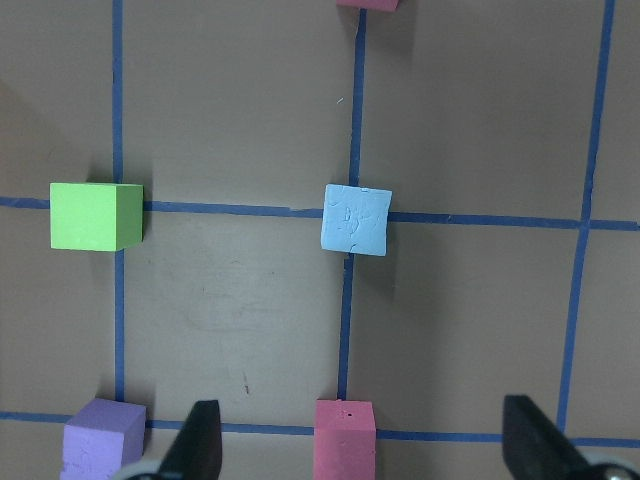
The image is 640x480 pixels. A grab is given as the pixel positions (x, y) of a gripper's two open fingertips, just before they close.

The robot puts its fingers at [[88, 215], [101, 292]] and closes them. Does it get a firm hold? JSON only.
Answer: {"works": false, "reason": "finger_hits_object"}

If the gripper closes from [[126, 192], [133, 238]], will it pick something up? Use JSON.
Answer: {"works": false, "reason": "too_narrow"}

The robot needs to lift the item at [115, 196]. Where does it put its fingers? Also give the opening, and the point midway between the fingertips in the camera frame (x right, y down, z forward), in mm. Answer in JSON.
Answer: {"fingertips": [[93, 254], [115, 176]], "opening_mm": 90, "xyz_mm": [-237, -25, 498]}

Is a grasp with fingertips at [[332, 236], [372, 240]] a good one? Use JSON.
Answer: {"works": false, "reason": "too_narrow"}

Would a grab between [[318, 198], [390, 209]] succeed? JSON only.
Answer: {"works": true}

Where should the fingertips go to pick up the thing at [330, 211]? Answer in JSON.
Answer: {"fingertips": [[313, 214], [393, 222]]}

